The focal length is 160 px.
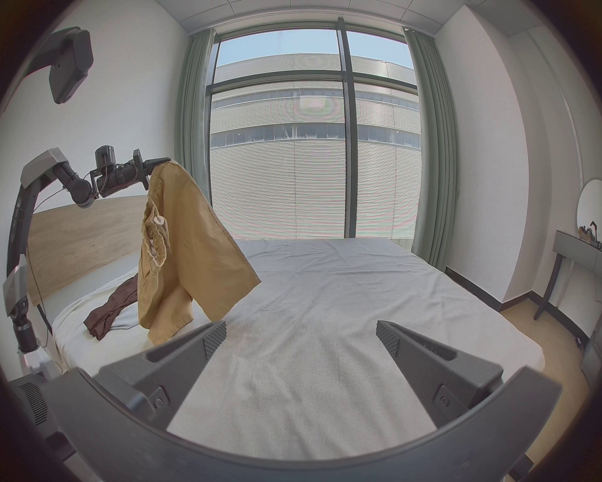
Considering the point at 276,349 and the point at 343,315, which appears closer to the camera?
the point at 276,349

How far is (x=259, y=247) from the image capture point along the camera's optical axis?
48.80 inches

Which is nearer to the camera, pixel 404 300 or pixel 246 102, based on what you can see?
pixel 404 300

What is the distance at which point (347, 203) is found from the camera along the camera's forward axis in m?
1.481

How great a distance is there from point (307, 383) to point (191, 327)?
38.7cm

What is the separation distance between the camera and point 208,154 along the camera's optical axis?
1.430 meters

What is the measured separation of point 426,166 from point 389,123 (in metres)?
0.537

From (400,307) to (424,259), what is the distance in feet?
4.099

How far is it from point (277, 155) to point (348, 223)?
932mm

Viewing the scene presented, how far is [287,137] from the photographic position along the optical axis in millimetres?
1392

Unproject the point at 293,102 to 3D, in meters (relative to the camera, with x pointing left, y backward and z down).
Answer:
(0.073, -1.302, -1.370)

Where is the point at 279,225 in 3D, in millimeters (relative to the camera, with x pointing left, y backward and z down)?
(210, -1593, -157)

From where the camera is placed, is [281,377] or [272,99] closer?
[281,377]

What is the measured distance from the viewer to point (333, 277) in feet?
2.519

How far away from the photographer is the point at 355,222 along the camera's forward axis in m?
1.458

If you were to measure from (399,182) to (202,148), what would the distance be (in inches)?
75.65

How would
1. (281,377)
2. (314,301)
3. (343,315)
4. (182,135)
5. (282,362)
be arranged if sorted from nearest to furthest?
(281,377), (282,362), (343,315), (314,301), (182,135)

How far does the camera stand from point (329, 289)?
65.9 centimetres

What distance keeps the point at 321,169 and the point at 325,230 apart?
58.8 cm

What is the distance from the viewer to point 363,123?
4.108 feet

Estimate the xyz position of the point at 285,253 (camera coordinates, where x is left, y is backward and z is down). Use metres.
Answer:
(0.101, -1.097, 0.081)

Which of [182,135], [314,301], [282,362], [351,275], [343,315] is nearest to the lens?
[282,362]

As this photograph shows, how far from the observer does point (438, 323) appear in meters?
0.394
